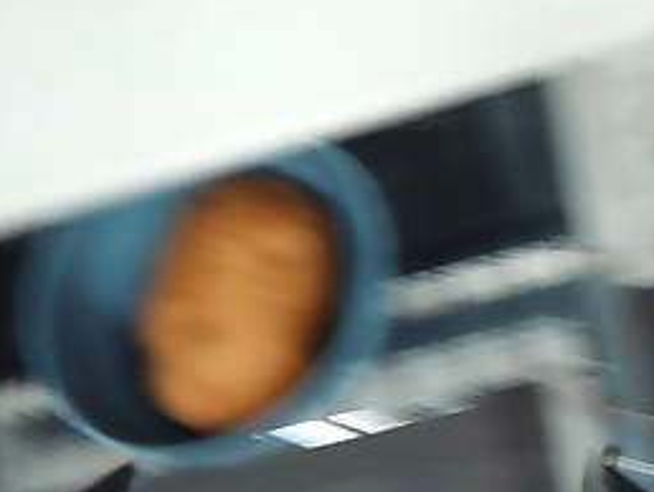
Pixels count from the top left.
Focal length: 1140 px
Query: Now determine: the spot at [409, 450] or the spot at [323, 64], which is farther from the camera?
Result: the spot at [409, 450]
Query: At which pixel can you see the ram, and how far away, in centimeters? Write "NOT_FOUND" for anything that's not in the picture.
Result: NOT_FOUND
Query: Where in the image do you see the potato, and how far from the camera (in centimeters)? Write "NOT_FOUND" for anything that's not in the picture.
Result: [234, 297], 36 cm
